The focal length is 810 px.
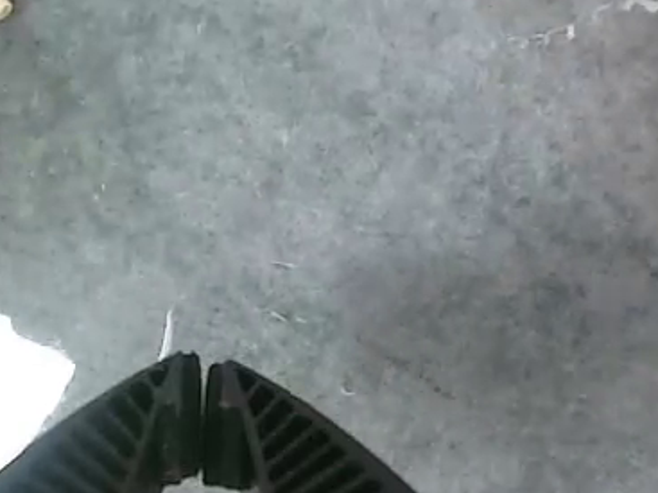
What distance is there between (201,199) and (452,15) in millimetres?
66

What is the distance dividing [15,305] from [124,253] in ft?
0.09

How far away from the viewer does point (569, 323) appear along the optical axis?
17.9 centimetres

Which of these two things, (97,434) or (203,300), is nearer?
(97,434)

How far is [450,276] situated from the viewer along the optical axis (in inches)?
6.97

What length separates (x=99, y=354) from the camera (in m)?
0.17

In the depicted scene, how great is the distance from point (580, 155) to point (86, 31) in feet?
0.36

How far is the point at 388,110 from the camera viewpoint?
175 millimetres

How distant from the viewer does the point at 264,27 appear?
17.2 cm

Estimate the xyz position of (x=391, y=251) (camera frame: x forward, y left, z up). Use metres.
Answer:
(0.176, -0.013, -0.001)

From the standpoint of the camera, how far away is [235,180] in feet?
0.57

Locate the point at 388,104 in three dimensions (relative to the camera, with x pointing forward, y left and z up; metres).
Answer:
(0.175, -0.013, 0.030)

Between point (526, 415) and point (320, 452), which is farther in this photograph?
point (526, 415)

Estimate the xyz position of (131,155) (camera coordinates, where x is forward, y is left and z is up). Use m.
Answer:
(0.172, 0.042, 0.020)

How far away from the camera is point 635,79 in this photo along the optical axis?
0.18 metres

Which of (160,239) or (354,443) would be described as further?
(160,239)

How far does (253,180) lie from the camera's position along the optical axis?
0.569 ft

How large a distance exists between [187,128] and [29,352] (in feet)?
0.20

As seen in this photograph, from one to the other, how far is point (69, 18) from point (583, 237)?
0.392ft

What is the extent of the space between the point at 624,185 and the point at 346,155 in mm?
59

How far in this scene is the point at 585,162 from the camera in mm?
178
